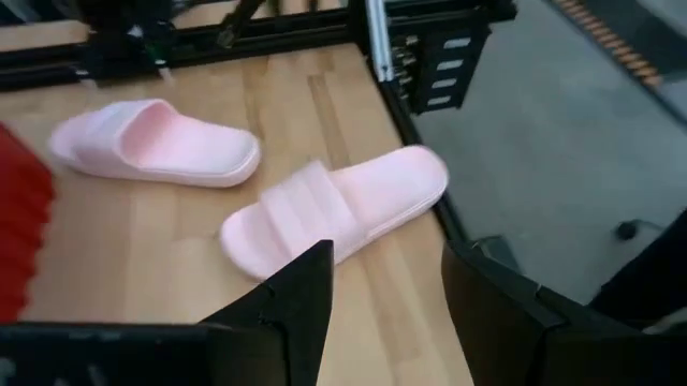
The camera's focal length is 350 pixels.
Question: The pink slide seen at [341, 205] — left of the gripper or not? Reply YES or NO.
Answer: YES

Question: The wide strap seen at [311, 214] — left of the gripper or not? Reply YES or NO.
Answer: YES

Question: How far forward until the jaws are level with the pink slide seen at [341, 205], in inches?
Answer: I'd say 8.5 inches.

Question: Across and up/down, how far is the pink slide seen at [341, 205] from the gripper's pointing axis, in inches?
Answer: Move 0.6 inches to the left and 2.6 inches down.

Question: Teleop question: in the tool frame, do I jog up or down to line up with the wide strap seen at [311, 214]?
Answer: In the gripper's own frame, the vertical direction toward the wide strap seen at [311, 214] is down.

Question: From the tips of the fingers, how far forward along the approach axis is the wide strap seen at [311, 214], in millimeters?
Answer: Close to 213 millimeters.

